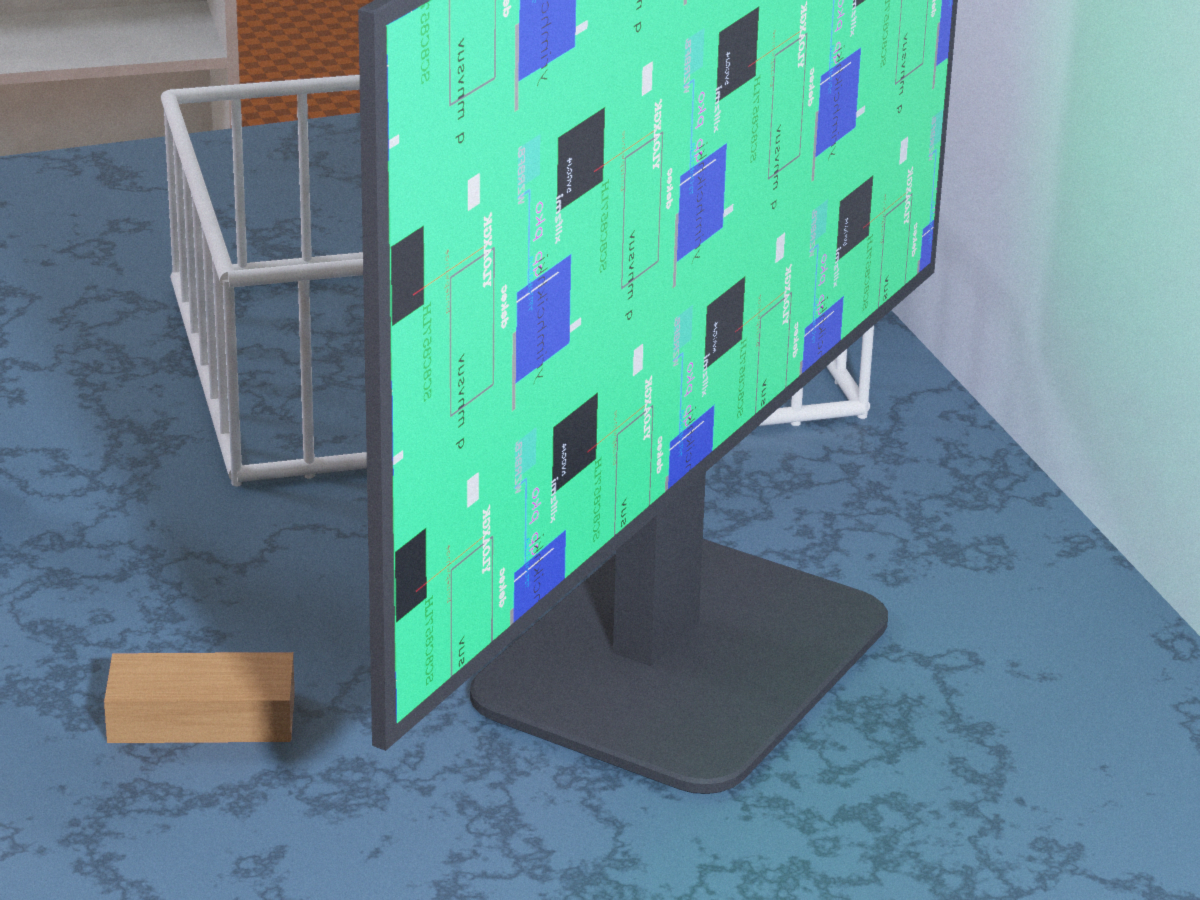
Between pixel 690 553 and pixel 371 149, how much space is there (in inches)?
19.13

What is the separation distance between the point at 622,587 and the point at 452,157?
1.361 feet

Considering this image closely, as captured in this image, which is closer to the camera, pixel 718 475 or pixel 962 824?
pixel 962 824

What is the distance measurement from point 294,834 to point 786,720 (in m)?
0.28

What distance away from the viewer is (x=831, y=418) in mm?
1979

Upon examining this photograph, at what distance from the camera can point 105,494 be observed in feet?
6.15

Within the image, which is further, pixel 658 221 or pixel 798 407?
pixel 798 407

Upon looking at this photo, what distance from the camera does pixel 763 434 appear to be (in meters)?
1.96

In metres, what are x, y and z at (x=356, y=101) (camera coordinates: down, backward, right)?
(-0.518, -4.511, -0.362)

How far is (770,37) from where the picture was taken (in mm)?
1592

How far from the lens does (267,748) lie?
1648 mm

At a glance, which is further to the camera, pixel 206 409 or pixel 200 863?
pixel 206 409

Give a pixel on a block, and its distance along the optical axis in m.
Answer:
[200, 697], 1.640 m

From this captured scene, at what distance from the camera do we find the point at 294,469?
1.89m

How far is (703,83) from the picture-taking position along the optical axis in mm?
1538

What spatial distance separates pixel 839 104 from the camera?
1.69 m

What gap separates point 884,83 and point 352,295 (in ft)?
1.68

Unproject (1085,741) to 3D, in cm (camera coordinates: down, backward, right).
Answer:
(16.0, -167.0, 26.7)
